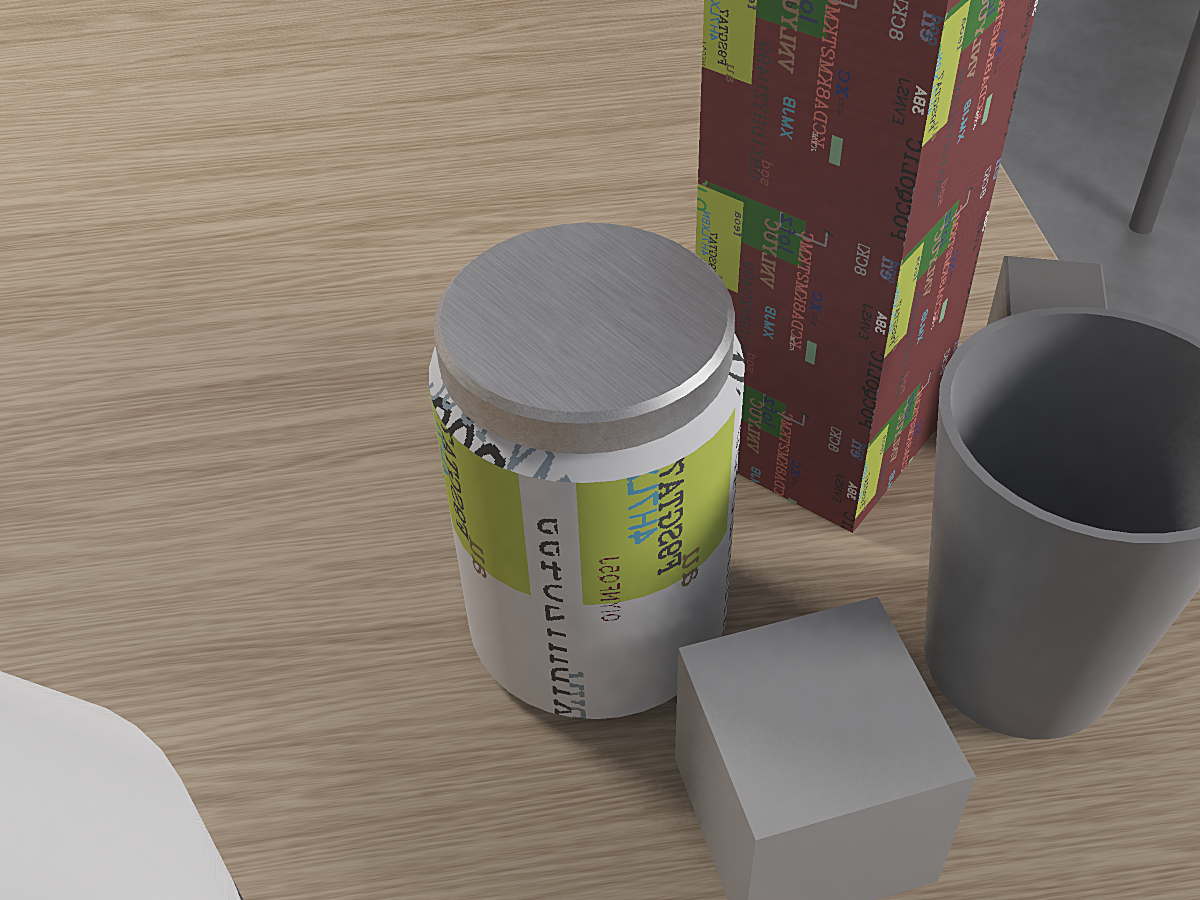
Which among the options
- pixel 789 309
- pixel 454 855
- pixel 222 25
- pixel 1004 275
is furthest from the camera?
pixel 222 25

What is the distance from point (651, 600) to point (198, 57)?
0.481m

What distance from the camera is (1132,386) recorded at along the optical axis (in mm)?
389

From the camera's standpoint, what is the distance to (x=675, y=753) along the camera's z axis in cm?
40.9

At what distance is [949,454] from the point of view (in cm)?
35.1

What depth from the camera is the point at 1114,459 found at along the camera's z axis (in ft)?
1.332

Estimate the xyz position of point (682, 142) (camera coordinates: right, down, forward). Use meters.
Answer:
(0.040, -0.151, 0.645)

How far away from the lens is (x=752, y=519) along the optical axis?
0.479 m

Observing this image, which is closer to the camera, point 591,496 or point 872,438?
point 591,496

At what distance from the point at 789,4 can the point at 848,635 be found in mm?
174

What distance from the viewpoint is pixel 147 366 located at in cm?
54.3

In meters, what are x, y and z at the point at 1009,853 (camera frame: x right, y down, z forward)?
(0.121, 0.119, 0.388)

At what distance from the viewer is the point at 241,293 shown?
574 mm

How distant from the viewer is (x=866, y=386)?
1.385ft

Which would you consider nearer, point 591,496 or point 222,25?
point 591,496

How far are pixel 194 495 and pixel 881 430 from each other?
0.253 m

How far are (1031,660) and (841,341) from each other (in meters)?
0.113
